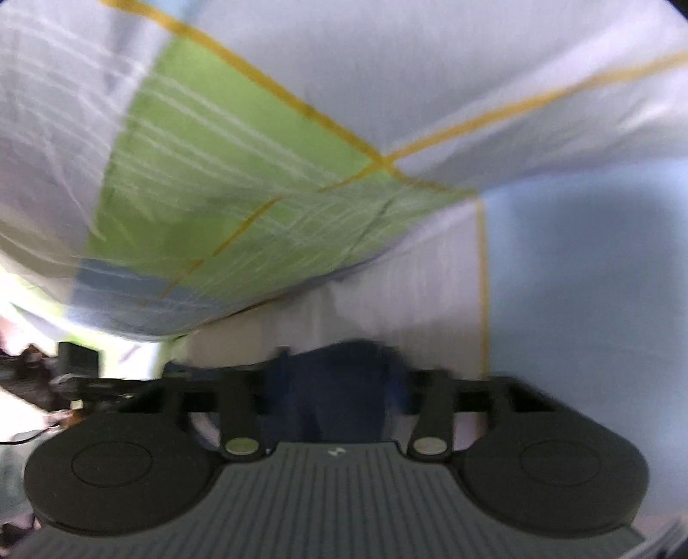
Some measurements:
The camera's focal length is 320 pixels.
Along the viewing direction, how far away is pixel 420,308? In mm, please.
166 millimetres.

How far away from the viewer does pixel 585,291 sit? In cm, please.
10.6 centimetres.

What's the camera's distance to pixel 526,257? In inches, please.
5.2 inches.

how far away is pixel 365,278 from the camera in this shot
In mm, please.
198 millimetres.

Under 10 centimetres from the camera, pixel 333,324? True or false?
False.

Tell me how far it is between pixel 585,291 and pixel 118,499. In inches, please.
6.4 inches.

